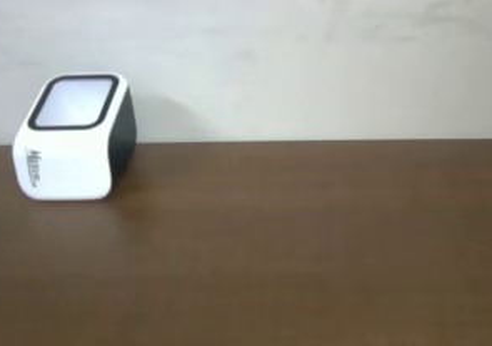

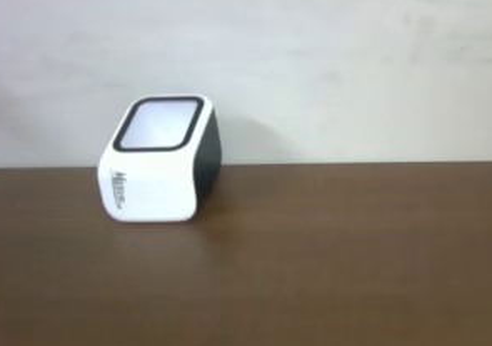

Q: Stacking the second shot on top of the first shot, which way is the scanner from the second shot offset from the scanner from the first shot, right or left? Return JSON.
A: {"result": "right"}
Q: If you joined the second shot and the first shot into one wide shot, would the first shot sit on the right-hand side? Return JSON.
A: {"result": "yes"}
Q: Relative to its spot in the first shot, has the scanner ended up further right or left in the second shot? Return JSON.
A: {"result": "right"}
